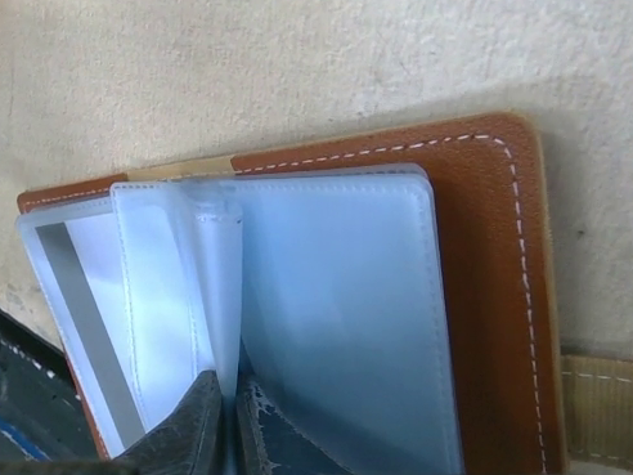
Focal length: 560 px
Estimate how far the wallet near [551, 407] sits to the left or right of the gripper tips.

right 5.2 cm

